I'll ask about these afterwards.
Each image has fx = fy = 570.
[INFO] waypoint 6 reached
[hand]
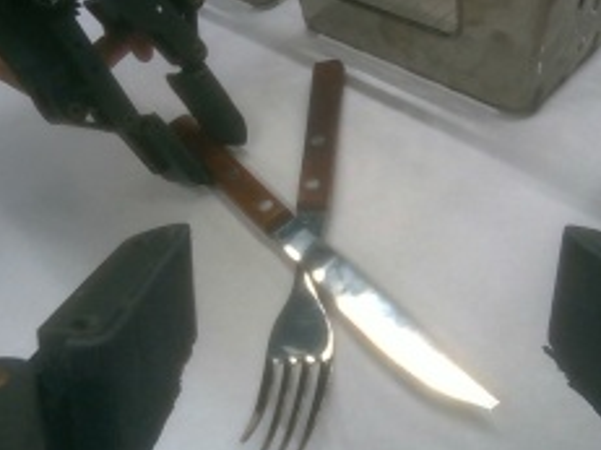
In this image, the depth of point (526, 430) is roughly 169 millimetres.
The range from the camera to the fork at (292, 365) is 197 millimetres.
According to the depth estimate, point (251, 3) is 359 millimetres from the camera.
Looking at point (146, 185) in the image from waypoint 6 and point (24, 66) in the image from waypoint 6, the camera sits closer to point (24, 66) in the image from waypoint 6.
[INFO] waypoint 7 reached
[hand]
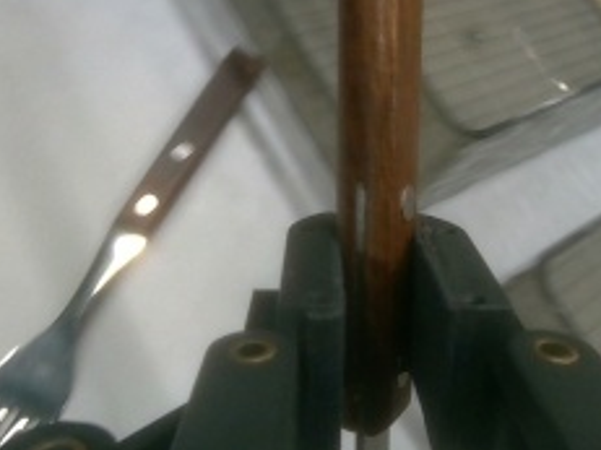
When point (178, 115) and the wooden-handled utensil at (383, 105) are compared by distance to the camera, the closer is the wooden-handled utensil at (383, 105).
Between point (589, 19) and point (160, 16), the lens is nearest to point (160, 16).
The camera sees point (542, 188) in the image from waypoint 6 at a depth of 224 millimetres.
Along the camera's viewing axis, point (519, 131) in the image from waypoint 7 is 197 millimetres out.
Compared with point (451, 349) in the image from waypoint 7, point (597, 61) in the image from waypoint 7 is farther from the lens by 267 millimetres.
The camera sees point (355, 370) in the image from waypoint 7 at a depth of 91 millimetres.
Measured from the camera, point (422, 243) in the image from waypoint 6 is 220 millimetres away.
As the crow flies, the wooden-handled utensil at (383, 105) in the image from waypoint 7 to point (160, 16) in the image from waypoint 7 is 198 millimetres.
